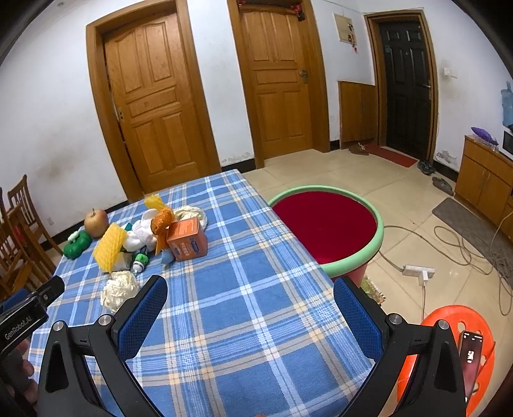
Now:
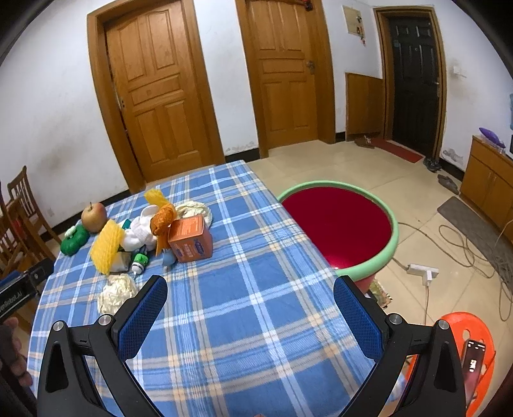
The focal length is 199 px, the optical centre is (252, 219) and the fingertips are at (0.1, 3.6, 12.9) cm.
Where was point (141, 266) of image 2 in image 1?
[141, 265]
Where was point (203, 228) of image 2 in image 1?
[198, 229]
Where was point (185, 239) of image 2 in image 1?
[182, 238]
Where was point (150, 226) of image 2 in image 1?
[151, 226]
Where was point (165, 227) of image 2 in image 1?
[164, 228]
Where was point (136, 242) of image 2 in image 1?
[138, 243]
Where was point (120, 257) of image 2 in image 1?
[122, 257]
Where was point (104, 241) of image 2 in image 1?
[107, 242]
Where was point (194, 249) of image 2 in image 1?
[190, 248]
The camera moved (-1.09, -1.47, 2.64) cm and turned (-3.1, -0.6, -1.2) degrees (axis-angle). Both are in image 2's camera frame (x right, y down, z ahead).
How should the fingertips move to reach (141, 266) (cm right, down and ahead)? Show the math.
In image 1: (141, 265)
Lens distortion: significant, but it mostly cancels in the depth
With the camera's turn undone = (141, 265) rotated by (3.1, 0.6, 1.2) degrees = (144, 251)
Shift in y = 251 - 266 = -15 px
Pixels from centre = 251 - 219 = 32 px
Depth = (focal length * move down - pixels from centre * move ahead) / shift = (199 * (-1.47) - 32 * 2.64) / (-15) = (-292.53 - 84.48) / (-15) = -377.01 / (-15) = 25.1 cm
Right of the camera: about -16.1 cm
Down from the camera: about 6.9 cm
From the fingertips = (right, down, depth) - fingertips = (-16.1, 6.9, 25.1) - (0.1, 3.6, 12.9) = (-16.2, 3.3, 12.2) cm
Is that point where the fingertips would close? no
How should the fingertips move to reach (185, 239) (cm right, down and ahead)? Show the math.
In image 1: (182, 238)
Lens distortion: small
With the camera's turn undone = (182, 238) rotated by (3.1, 0.6, 1.2) degrees = (184, 226)
Shift in y = 226 - 239 = -13 px
Pixels from centre = 226 - 219 = 7 px
Depth = (focal length * move down - pixels from centre * move ahead) / shift = (199 * (-1.47) - 7 * 2.64) / (-13) = (-292.53 - 18.48) / (-13) = -311.01 / (-13) = 23.9 cm
Right of the camera: about -8.5 cm
Down from the camera: about 2.5 cm
From the fingertips = (right, down, depth) - fingertips = (-8.5, 2.5, 23.9) - (0.1, 3.6, 12.9) = (-8.6, -1.1, 11.0) cm
Is that point where the fingertips would close? no
